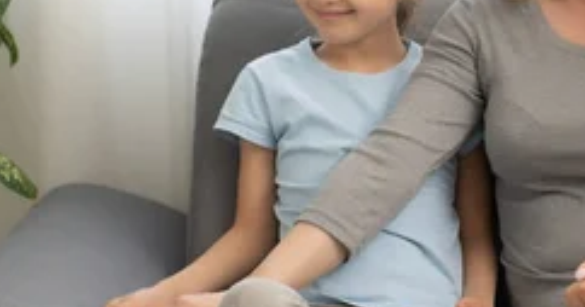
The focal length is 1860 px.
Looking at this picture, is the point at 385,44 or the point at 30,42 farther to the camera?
the point at 30,42

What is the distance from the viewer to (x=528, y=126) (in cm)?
212

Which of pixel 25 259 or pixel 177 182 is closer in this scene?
pixel 25 259

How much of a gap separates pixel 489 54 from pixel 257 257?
0.38 meters

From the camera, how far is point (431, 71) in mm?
2185

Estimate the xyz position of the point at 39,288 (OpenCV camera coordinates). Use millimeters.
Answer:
(-290, 156, 2164)

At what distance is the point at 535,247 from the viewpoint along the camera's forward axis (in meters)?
2.15

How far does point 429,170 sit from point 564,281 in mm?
204

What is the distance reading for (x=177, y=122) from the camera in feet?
8.71

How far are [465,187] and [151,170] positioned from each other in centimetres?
57

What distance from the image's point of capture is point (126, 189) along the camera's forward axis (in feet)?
8.73

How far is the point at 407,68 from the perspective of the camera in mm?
2269

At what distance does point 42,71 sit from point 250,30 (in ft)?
1.20

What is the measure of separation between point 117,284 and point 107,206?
0.23 m

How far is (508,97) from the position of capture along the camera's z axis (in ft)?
7.00

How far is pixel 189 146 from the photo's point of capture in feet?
8.73

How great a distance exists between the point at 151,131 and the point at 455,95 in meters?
0.63

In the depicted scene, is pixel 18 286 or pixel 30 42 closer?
pixel 18 286

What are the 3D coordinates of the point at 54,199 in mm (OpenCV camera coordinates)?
(-312, 60, 2469)

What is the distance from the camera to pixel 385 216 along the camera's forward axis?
7.05 feet

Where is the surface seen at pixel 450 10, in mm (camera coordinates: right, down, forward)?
(190, -171, 2221)
